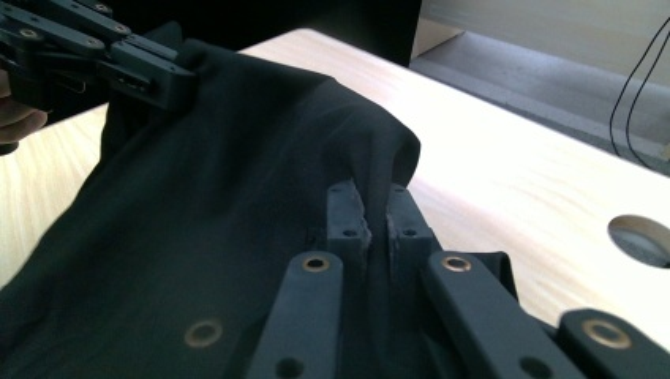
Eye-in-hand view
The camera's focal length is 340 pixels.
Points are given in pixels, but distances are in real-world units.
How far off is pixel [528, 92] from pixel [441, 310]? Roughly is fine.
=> 69 inches
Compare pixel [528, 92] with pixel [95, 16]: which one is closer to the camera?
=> pixel [95, 16]
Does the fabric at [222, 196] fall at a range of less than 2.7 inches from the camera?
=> no
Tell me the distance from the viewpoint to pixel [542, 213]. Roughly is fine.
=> 11 inches
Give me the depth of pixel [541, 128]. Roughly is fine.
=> 14 inches
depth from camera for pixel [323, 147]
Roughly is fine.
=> 6 inches
